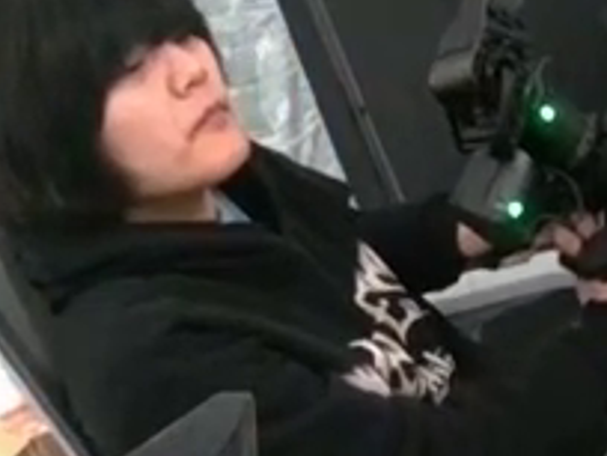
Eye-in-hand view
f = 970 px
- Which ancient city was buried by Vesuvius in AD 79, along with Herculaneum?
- Pompeii
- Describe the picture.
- A person with dark hair in a black hoodie sits beside dark mechanical equipment with glowing green lights.
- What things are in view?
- A person, a black hoodie, dark equipment with green lights
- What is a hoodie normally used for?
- Keeping the upper body warm
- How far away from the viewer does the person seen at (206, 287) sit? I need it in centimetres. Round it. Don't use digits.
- sixty-four centimetres
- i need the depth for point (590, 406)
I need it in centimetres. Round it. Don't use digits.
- fifty-nine centimetres
